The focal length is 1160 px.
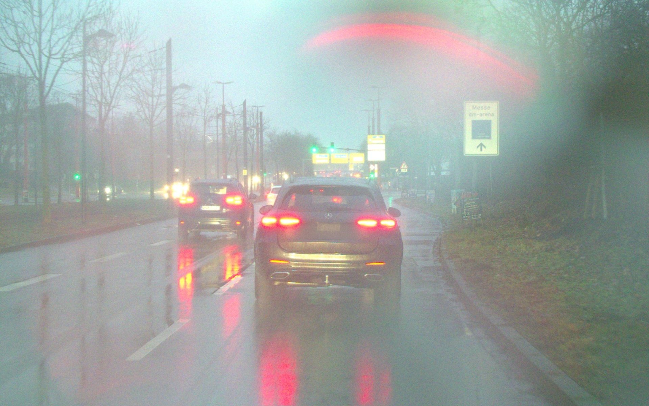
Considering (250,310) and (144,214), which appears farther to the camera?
(144,214)

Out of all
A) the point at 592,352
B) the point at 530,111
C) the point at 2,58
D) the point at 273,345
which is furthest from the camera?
the point at 530,111

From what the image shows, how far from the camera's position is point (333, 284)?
13.6 metres

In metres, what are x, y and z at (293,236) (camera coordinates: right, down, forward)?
(-0.34, 0.44, 13.69)

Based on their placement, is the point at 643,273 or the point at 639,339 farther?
the point at 643,273

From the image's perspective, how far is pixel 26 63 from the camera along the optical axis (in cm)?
2826

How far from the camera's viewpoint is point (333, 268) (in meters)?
13.7

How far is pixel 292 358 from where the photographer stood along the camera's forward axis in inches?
536

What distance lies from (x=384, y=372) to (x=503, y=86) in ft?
77.4

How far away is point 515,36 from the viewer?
35716 mm

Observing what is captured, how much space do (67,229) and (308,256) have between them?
1883 centimetres

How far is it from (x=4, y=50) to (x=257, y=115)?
16259mm

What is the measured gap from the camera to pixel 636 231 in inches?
821

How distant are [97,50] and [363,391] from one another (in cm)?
2186

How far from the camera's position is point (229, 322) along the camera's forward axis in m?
13.6

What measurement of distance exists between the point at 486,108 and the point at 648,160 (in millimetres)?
5530

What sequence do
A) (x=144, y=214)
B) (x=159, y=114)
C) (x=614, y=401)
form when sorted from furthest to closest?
(x=159, y=114), (x=144, y=214), (x=614, y=401)

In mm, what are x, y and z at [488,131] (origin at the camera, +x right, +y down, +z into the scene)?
(5177, -2101, 36135)

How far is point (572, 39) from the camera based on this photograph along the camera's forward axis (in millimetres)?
35388

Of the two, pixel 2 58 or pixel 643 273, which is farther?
pixel 2 58

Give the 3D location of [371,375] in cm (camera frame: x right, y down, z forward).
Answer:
(58, 206, 1358)

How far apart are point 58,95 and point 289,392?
20800 millimetres

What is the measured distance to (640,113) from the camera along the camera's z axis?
3248 cm
